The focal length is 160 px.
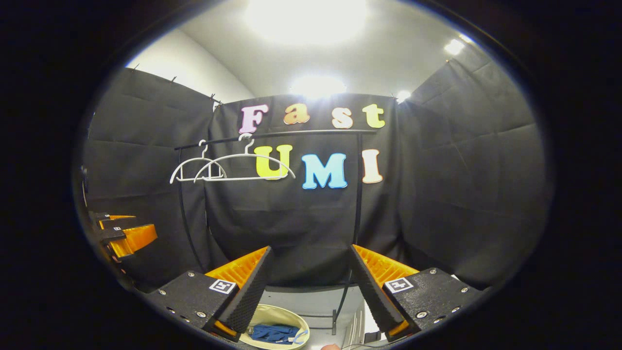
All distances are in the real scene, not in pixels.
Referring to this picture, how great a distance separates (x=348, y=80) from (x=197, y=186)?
118.11 inches

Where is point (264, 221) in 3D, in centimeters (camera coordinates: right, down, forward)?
(-36.9, 37.8, 113.3)

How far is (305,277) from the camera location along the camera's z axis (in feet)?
3.662

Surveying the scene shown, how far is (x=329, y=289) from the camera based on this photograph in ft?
3.543

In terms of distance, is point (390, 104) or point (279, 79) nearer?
point (390, 104)

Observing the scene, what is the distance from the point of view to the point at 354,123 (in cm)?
123.1

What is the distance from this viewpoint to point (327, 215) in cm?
117.7

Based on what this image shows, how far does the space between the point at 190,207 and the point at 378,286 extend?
1365 millimetres

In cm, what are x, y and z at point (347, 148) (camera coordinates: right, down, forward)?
(28.5, -27.7, 121.5)

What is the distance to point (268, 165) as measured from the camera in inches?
46.87

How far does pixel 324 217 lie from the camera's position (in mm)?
1175

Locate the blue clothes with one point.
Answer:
(273, 333)

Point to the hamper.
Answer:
[272,314]

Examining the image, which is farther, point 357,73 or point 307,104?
point 357,73

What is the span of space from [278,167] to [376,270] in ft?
3.768

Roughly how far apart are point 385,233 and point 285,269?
3.026 ft

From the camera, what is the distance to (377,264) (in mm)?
104

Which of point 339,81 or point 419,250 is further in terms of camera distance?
point 339,81

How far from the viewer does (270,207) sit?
1.150m
